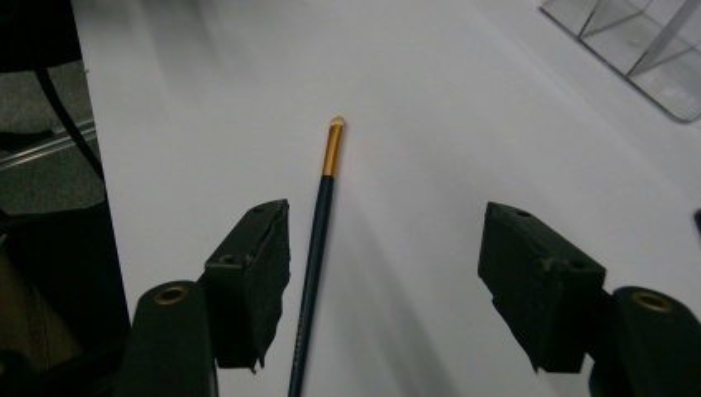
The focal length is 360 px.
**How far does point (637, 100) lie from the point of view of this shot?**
21.5 cm

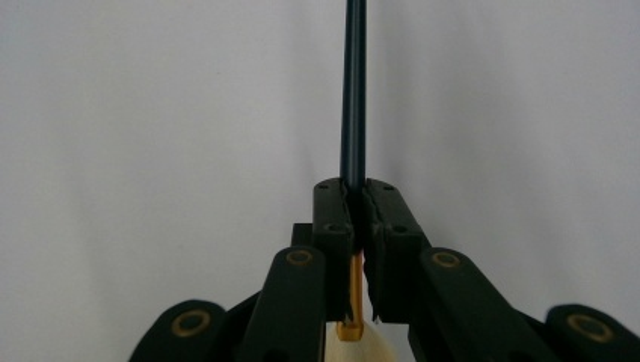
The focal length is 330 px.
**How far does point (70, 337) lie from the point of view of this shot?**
14.4 cm

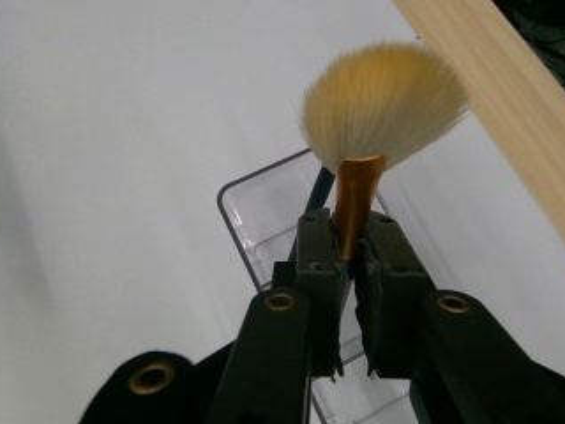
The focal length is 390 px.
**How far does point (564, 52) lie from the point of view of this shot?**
114.9 cm

